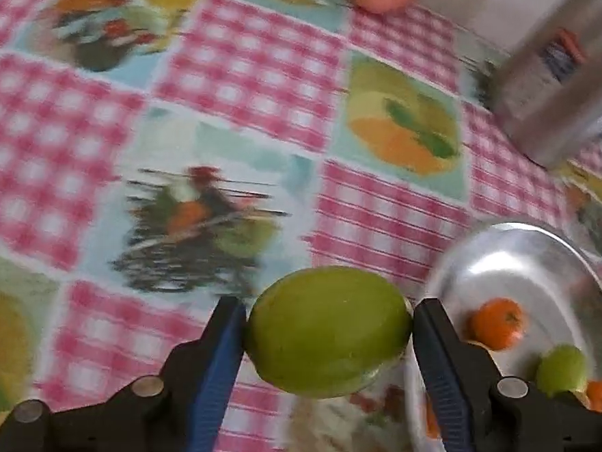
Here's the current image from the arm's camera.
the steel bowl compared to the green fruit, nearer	the green fruit
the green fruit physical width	4 cm
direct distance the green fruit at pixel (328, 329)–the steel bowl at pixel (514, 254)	24 cm
